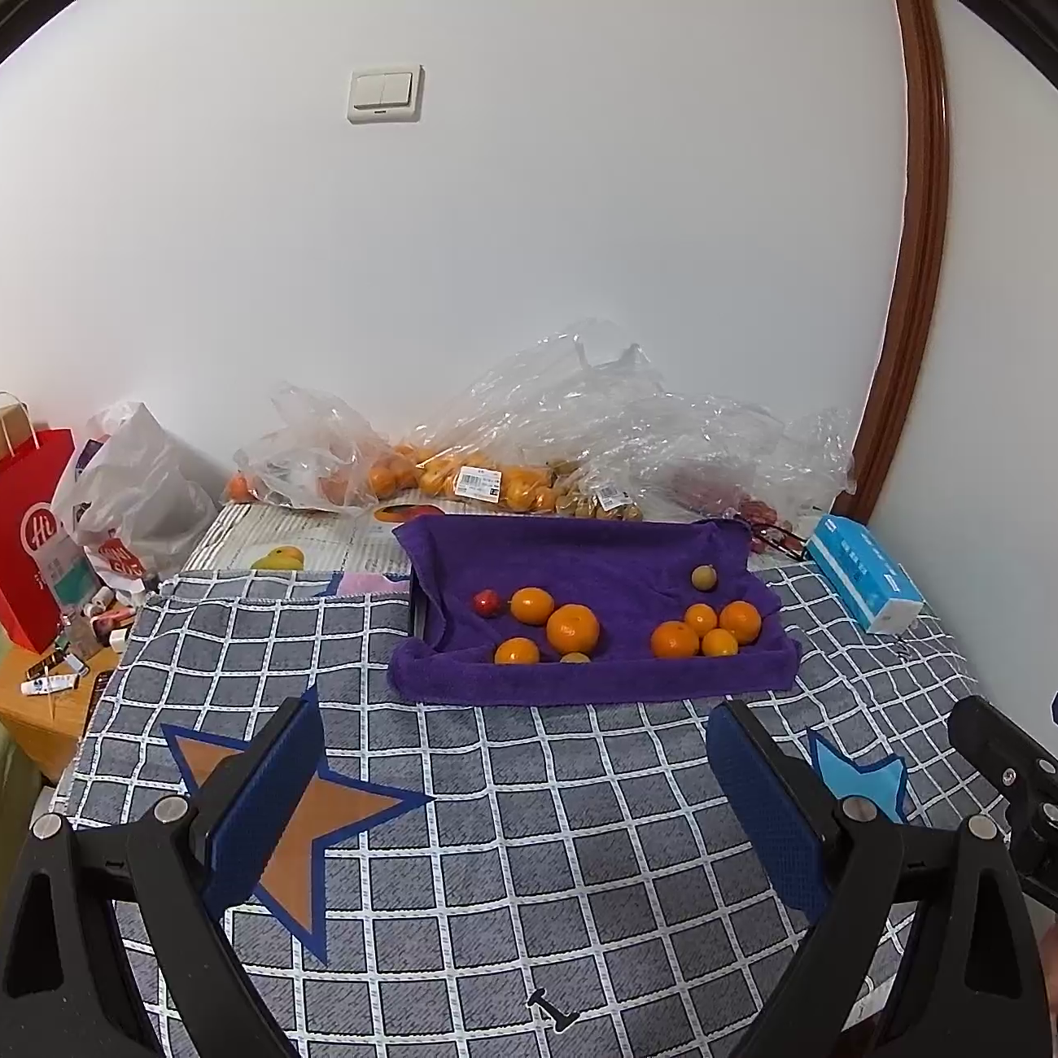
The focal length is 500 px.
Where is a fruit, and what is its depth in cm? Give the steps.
Position in the image: (572, 628)
Edge pixels: (545, 630), (599, 630)
Apparent size = 599 - 545 = 54 px
Actual size ≈ 4.3 cm
Depth = focal length · actual size / apparent size = 500 · 4.3 / 54 = 39.8 cm
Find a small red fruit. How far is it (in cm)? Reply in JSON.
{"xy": [487, 602], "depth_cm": 42.6}
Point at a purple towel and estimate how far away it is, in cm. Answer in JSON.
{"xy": [596, 561], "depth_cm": 51.5}
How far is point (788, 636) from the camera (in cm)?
40.5
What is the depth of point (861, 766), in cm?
32.0
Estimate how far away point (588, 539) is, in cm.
53.0
